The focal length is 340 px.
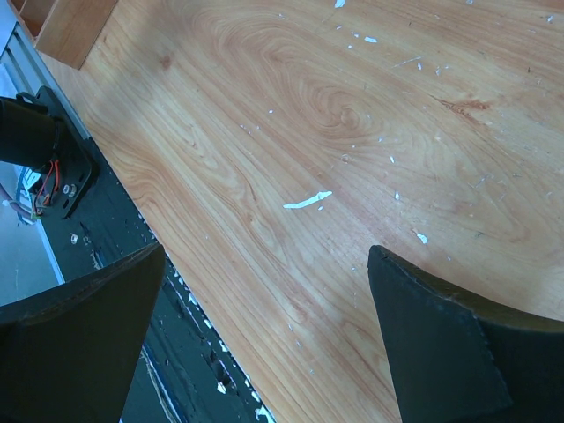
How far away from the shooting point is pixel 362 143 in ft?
0.662

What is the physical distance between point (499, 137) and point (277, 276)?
14.3 cm

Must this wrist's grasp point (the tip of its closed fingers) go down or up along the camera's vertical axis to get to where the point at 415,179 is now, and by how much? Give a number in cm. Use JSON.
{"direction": "up", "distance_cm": 3.6}

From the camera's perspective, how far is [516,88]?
16.4 centimetres

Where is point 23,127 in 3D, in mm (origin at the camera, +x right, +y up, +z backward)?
(-259, 83, -342)

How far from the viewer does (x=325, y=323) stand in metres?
0.196

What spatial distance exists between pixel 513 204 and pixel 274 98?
16.0cm

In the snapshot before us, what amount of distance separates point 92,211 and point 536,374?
36.7 centimetres

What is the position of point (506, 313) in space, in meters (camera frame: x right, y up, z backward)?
(0.051, -0.023, -0.076)

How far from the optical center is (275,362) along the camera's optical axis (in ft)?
0.685

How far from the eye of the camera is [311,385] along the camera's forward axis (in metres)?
0.194

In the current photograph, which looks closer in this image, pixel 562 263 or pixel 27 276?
pixel 562 263

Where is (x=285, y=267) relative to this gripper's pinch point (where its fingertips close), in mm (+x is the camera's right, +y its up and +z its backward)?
(10, -17, -67)

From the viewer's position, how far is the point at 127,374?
0.383 ft

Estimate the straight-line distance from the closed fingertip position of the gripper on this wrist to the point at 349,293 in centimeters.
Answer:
6.8

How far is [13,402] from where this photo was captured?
70 mm

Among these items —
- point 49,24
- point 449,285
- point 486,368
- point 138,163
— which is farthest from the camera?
point 49,24

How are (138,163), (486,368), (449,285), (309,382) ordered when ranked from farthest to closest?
(138,163)
(309,382)
(449,285)
(486,368)

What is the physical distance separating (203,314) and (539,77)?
0.240 metres

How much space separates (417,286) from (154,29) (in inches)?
13.95

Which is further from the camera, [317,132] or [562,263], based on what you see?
[317,132]

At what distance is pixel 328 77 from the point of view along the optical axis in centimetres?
22.2

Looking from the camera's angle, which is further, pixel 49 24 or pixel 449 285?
pixel 49 24

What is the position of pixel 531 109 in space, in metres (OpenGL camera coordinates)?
(0.119, 0.047, -0.159)

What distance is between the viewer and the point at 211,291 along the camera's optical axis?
24.5cm

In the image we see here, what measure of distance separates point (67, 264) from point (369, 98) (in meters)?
0.326

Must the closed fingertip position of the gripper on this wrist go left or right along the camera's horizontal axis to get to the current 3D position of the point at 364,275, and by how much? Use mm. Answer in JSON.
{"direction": "right", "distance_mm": 53}
